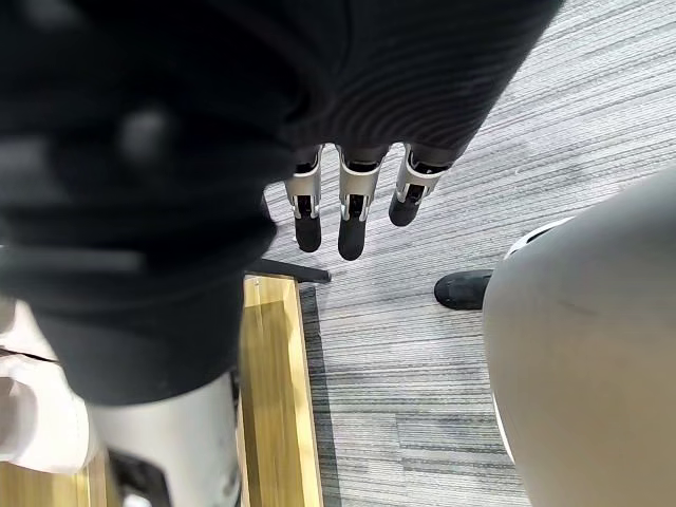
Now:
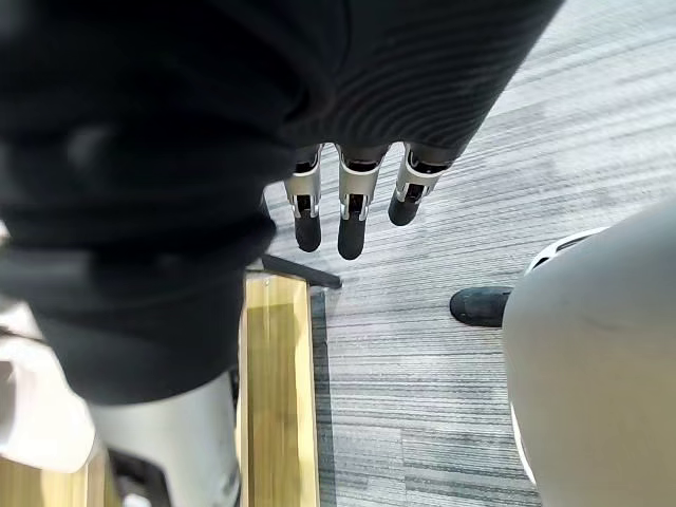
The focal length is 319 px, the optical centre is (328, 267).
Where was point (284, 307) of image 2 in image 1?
[275, 305]
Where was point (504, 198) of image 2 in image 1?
[480, 182]
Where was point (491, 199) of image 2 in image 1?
[468, 184]
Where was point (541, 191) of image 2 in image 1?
[516, 173]
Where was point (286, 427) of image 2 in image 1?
[285, 418]
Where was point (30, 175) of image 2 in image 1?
on the gripper
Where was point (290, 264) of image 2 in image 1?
[280, 263]
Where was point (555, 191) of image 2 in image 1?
[529, 172]
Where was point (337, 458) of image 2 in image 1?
[337, 445]
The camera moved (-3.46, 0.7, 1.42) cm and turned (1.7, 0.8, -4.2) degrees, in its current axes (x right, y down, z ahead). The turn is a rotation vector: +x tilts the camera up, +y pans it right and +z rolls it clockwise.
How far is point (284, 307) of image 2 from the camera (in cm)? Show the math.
Same point in image 1: (275, 305)
Lens distortion: small
With the camera's turn undone = (275, 305) rotated by (-1.7, -0.8, 4.2) degrees = (267, 311)
Parallax in x = 267 - 284 = -17 px
Pixels from centre = 267 - 328 = -61 px
Depth = (focal length * move right - pixels from centre * move ahead) / parallax = (319 * (-3.46) - (-61) * 1.42) / (-17) = (-1103.74 - (-86.62)) / (-17) = -1017.12 / (-17) = 59.8 cm
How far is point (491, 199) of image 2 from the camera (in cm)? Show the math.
Same point in image 1: (468, 184)
Lens distortion: small
With the camera's turn undone = (468, 184) rotated by (-1.7, -0.8, 4.2) degrees = (467, 205)
Parallax in x = 467 - 491 = -24 px
Pixels from centre = 467 - 328 = 139 px
Depth = (focal length * move right - pixels from centre * move ahead) / parallax = (319 * (-3.46) - 139 * 1.42) / (-24) = (-1103.74 - 197.38) / (-24) = -1301.12 / (-24) = 54.2 cm
